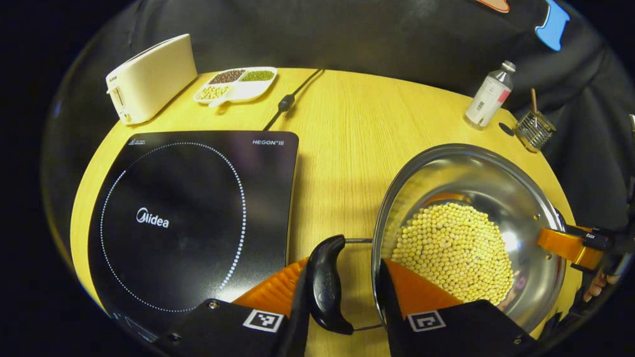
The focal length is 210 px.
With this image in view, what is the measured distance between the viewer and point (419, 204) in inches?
7.18

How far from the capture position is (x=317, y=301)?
0.093 metres

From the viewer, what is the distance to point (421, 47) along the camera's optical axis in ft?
1.062

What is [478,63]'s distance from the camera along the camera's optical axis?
0.304 metres

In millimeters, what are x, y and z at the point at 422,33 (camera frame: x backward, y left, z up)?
(-288, -208, 357)

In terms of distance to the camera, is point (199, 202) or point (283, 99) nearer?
point (199, 202)

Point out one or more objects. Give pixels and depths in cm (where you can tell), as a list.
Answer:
- steel pot (469,179): 17.4 cm
- black cord (286,102)
- black induction cooktop (179,216): 14.4 cm
- white appliance (151,77)

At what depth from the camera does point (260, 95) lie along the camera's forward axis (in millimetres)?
317

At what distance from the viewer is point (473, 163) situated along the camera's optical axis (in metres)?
0.162

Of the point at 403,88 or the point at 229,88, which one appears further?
the point at 403,88

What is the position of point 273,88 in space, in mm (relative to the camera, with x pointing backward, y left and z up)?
(-348, 88, 190)

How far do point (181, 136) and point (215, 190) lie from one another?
10.4cm

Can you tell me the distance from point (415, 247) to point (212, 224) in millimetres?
176

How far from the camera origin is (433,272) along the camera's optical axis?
0.150 metres

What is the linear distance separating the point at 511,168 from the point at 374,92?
0.966ft

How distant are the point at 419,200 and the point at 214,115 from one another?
12.97 inches

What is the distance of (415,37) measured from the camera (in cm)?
30.3

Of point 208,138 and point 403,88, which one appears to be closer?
point 208,138
